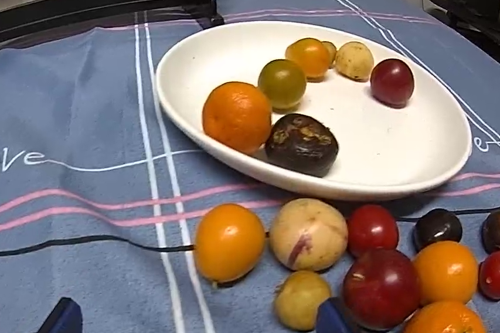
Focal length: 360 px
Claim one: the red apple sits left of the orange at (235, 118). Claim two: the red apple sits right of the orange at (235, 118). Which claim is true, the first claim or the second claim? the second claim
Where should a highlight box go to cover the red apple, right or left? right
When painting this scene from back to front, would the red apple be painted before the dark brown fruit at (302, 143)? no
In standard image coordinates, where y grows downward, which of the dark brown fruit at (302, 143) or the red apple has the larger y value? the red apple
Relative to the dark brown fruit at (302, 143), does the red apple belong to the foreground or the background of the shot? the foreground
